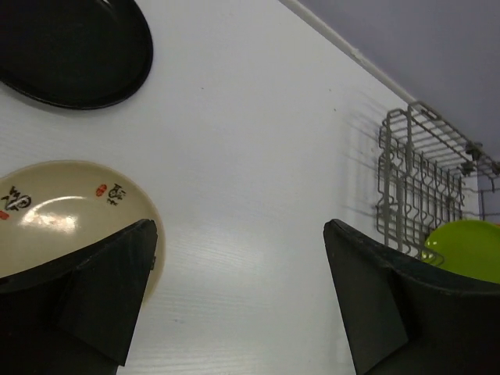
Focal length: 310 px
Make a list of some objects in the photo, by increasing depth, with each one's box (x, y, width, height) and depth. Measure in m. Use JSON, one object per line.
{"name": "beige plate", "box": [0, 161, 165, 139], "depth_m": 0.249}
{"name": "black plate", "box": [0, 0, 153, 109], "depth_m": 0.276}
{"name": "green plate", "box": [423, 220, 77, 64], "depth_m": 0.528}
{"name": "gray wire dish rack", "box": [377, 102, 123, 164], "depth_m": 0.637}

